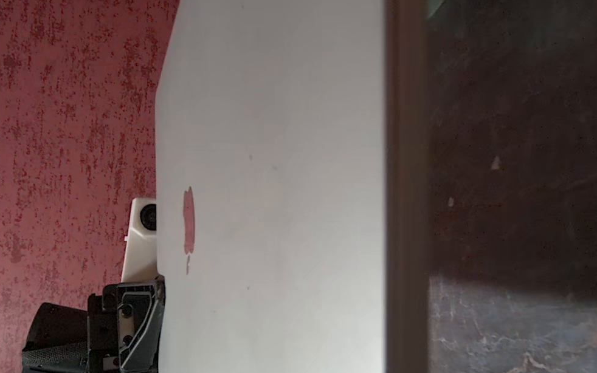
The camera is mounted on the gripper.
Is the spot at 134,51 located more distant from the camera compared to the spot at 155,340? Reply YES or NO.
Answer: YES
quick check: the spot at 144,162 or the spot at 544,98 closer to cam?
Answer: The spot at 544,98
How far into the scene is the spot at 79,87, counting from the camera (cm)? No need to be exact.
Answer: Roughly 74 cm
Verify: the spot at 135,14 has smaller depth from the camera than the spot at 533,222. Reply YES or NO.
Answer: NO
